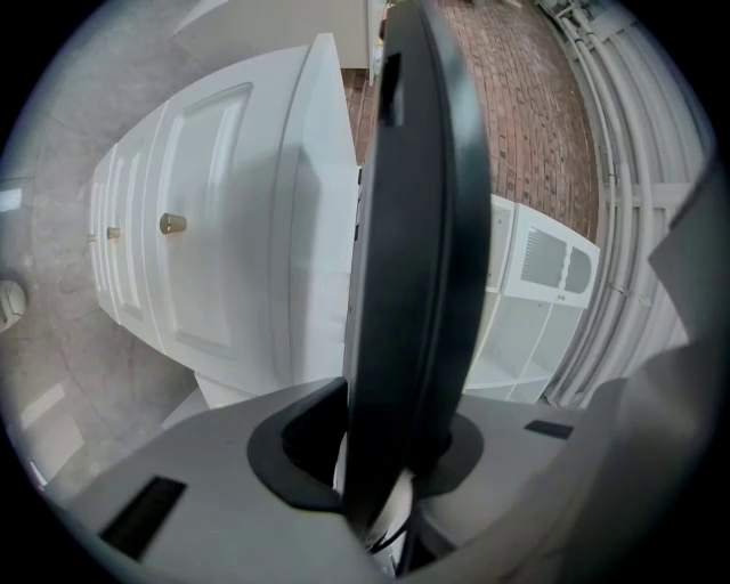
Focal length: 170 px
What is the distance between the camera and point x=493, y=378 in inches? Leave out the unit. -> 23.5
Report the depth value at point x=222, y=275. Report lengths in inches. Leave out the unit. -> 5.2
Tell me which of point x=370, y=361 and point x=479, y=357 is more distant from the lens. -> point x=479, y=357
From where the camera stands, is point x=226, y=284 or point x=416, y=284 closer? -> point x=416, y=284
